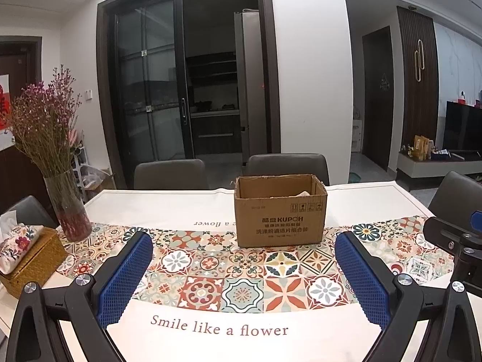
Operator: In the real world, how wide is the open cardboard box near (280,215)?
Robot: 9.0 inches.
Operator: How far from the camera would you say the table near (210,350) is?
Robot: 11.7 inches.
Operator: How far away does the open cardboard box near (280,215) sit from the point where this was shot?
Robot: 21.1 inches.
